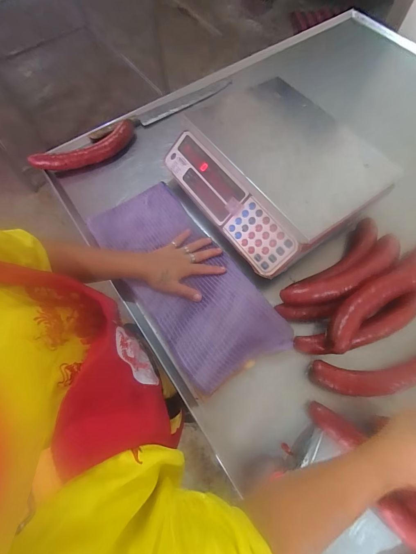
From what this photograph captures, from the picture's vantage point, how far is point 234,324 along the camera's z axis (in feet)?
1.53

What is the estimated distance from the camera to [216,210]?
0.53m

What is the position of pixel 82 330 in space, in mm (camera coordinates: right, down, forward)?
(-127, 55, 269)

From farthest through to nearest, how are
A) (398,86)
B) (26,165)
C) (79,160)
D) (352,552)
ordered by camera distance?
(26,165) → (398,86) → (79,160) → (352,552)

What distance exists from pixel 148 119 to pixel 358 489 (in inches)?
32.22

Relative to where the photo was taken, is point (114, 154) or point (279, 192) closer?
point (279, 192)

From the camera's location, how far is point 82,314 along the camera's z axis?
274mm

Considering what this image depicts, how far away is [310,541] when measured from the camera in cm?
26.0

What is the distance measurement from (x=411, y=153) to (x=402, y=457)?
1242 mm

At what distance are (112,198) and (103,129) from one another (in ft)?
0.60

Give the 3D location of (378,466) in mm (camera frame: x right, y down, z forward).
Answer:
(187, 208, 290)

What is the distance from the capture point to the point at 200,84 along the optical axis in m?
0.75

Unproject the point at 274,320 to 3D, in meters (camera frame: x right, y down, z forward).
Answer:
(0.117, 0.076, 0.467)

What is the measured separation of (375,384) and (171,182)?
55.8 cm

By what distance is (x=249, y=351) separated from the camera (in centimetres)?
45.0

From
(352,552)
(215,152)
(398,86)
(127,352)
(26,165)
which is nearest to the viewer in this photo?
(127,352)

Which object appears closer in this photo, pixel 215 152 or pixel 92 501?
pixel 92 501

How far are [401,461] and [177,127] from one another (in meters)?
0.77

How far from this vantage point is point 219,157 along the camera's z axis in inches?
20.23

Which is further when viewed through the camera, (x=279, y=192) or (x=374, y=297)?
(x=279, y=192)

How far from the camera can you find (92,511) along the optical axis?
6.58 inches

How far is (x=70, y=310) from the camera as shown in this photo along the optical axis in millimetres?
259

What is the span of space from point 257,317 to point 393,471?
25.6 centimetres
